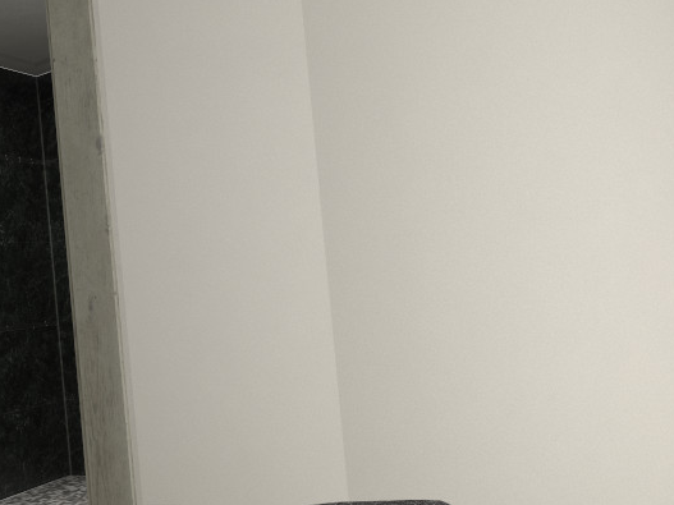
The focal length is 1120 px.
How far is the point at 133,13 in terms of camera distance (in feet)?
12.7

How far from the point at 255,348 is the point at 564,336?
105 centimetres

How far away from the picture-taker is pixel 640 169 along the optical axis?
3191 millimetres

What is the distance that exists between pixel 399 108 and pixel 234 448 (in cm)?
126

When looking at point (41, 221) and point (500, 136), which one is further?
point (41, 221)

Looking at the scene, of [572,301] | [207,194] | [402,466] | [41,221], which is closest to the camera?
[572,301]

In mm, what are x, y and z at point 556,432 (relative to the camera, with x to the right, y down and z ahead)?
(659, 540, 3325)

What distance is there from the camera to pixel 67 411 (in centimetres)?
788

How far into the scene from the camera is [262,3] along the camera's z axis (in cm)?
374

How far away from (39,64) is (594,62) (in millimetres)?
5212

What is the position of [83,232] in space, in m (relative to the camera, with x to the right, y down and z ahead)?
(-0.88, -0.07, 3.95)

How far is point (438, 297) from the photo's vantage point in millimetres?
3493

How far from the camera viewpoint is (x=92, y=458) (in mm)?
3955

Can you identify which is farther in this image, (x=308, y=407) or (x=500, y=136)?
(x=308, y=407)

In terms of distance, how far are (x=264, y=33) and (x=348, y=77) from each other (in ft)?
1.13

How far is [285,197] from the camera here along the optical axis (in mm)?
3717

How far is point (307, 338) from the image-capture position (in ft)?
12.1

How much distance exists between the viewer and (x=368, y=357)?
3.61 metres

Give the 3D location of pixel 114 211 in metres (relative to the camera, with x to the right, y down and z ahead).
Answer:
(-0.77, -0.14, 3.91)

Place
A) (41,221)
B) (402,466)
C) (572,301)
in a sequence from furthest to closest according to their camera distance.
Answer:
(41,221), (402,466), (572,301)

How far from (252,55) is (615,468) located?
177 centimetres

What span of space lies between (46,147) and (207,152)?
4414 millimetres

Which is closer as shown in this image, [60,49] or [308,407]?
[308,407]
